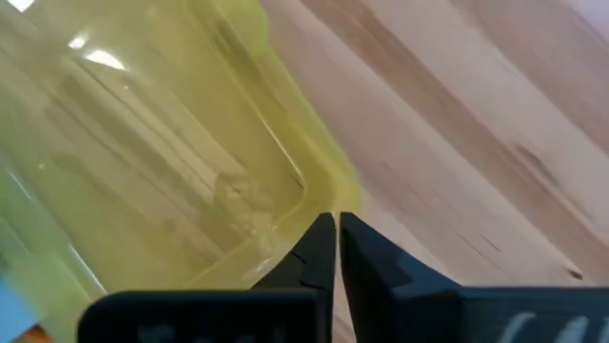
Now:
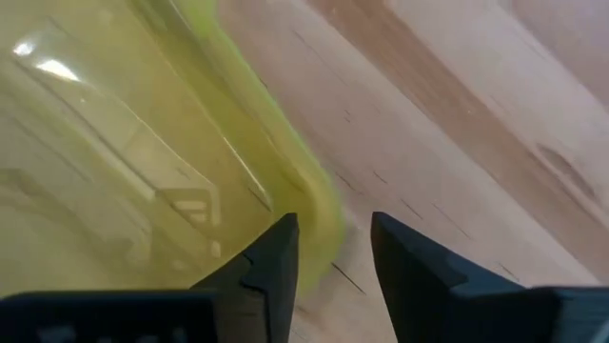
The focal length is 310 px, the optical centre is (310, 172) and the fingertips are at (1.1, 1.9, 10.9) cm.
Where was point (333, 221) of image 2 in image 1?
[353, 196]
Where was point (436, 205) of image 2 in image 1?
[432, 189]
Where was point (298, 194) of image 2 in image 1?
[326, 177]
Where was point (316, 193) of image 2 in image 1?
[340, 176]
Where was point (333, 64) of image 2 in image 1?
[354, 79]
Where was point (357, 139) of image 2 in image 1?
[372, 136]
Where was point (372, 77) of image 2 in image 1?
[383, 89]
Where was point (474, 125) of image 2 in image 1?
[461, 127]
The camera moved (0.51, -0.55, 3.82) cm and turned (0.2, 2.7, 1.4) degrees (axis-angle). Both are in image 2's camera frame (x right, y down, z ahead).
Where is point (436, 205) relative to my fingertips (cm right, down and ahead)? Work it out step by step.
In image 1: (432, 189)
Lens distortion: small
Corrected for the turn = (432, 189) rotated by (-0.2, -2.7, -1.4) degrees = (416, 187)
Disparity in x = 416 - 436 = -20 px
Pixels from centre = 416 - 310 = 106 px
Depth = (focal length * move right - pixels from centre * move ahead) / disparity = (310 * 0.51 - 106 * 3.82) / (-20) = (158.1 - 404.92) / (-20) = -246.82 / (-20) = 12.3 cm
Right of the camera = (x - centre x) * depth / focal length = (436 - 310) * 12.3 / 310 = 5.0 cm
Down from the camera = (y - centre y) * depth / focal length = (205 - 172) * 12.3 / 310 = 1.3 cm
Offset = (right, down, depth) - fingertips = (5.0, 1.3, 12.3) - (1.1, 1.9, 10.9) = (3.9, -0.6, 1.4) cm
Between the fingers? maybe
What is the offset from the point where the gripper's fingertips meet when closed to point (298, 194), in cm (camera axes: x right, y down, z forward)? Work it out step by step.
In image 1: (326, 177)
Lens distortion: small
Corrected for the turn = (326, 177) rotated by (-0.2, -2.7, -1.4) degrees = (312, 178)
Disparity in y = 178 - 194 = -16 px
Pixels from centre = 178 - 172 = 6 px
Depth = (focal length * move down - pixels from centre * move ahead) / disparity = (310 * (-0.55) - 6 * 3.82) / (-16) = (-170.5 - 22.92) / (-16) = -193.42 / (-16) = 12.1 cm
Right of the camera = (x - centre x) * depth / focal length = (298 - 310) * 12.1 / 310 = -0.5 cm
Down from the camera = (y - centre y) * depth / focal length = (194 - 172) * 12.1 / 310 = 0.9 cm
Offset = (right, down, depth) - fingertips = (-0.5, 0.9, 12.1) - (1.1, 1.9, 10.9) = (-1.6, -1.0, 1.2) cm
Between the fingers? maybe
